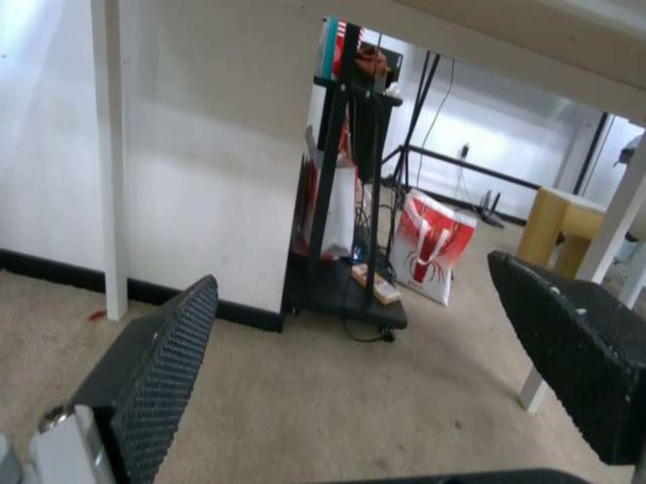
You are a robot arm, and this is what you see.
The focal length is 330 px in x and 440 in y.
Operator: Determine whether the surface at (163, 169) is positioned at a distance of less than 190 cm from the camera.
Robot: yes
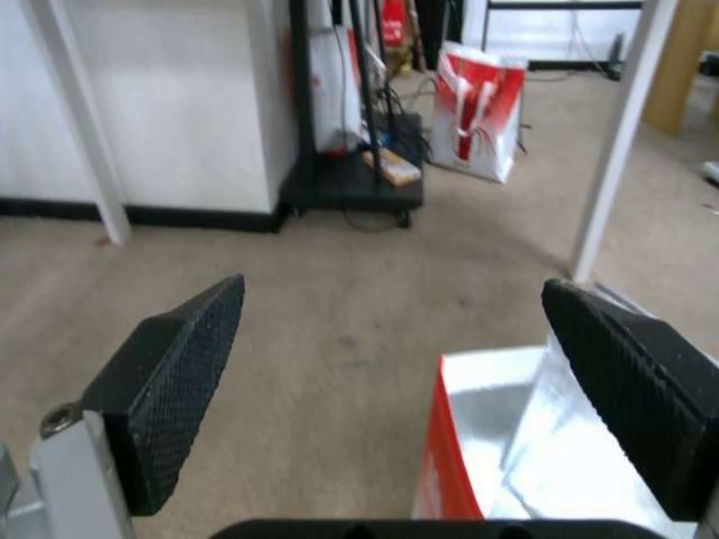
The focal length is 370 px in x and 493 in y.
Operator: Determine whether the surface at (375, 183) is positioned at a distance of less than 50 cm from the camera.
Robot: no
